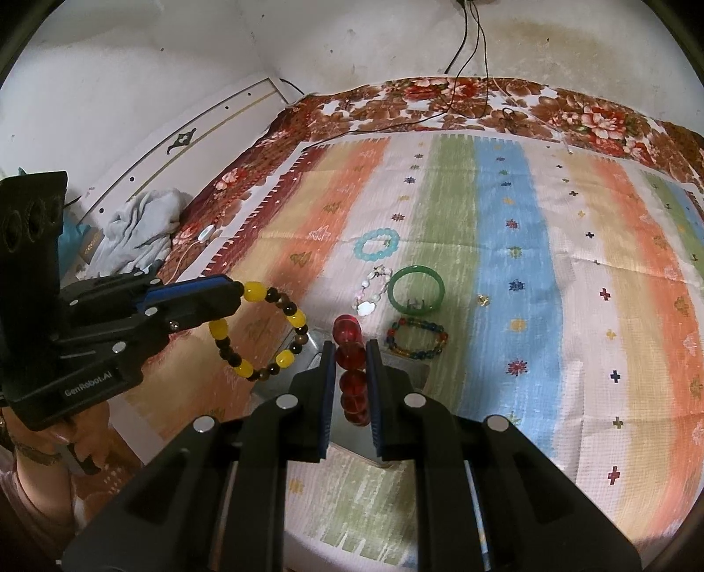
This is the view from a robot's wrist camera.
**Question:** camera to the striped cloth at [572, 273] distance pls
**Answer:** 27.9 centimetres.

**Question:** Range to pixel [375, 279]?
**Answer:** Roughly 37.2 centimetres.

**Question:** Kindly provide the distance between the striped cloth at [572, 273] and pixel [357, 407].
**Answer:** Straight line: 34.6 centimetres.

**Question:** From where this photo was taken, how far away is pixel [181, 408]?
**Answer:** It's 30.4 centimetres away.

